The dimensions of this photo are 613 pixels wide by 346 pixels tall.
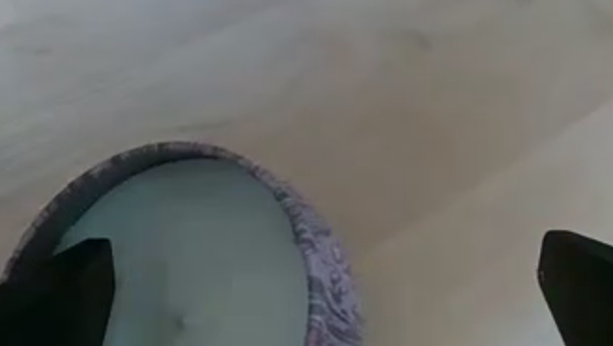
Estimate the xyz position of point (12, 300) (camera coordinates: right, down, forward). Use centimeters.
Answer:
(-3.9, 1.7, 7.8)

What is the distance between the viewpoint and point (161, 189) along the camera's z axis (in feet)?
0.390

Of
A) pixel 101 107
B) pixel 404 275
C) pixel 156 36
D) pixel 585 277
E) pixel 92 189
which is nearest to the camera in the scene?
pixel 585 277

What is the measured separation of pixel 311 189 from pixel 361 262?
24 mm

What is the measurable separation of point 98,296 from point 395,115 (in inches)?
4.08

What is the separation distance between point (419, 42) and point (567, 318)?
11.4 centimetres

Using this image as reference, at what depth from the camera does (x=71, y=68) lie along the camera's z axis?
18.3 centimetres

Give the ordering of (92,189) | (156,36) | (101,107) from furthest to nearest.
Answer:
(156,36), (101,107), (92,189)

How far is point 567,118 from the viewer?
0.175 meters

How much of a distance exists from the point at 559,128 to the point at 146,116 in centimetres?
11.7

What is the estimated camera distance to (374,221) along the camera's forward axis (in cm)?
15.1

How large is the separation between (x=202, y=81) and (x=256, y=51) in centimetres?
2.1

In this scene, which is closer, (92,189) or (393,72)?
(92,189)

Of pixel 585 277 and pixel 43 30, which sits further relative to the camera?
pixel 43 30

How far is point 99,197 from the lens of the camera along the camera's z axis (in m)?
0.120

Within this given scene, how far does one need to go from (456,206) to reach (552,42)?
77 millimetres

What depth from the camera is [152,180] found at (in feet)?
0.393

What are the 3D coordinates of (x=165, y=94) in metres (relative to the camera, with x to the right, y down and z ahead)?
(-0.042, -0.023, 0.177)

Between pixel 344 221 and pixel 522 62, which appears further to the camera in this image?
pixel 522 62

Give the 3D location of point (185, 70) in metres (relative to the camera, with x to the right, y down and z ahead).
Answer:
(-0.037, -0.032, 0.184)

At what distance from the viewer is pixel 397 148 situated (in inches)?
6.55

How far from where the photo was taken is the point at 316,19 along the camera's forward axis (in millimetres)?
202

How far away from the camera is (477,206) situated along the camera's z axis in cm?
15.5
